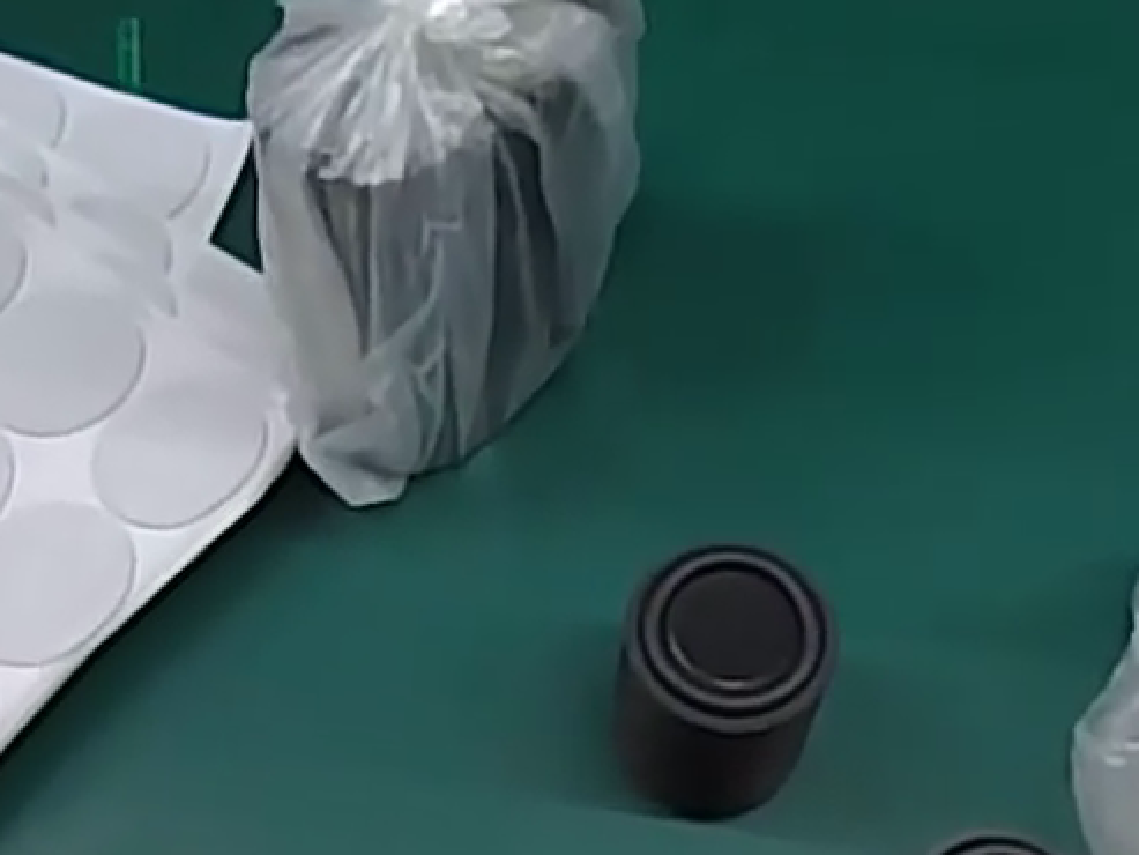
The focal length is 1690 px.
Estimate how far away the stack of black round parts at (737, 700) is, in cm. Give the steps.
Endpoints: (723, 545), (723, 818)
Actual size ~ 5.5 cm
Size in pixels = 818 - 545 = 273 px
Distance from the camera = focal length * actual size / size in pixels = 1690 * 5.5 / 273 = 34.0 cm
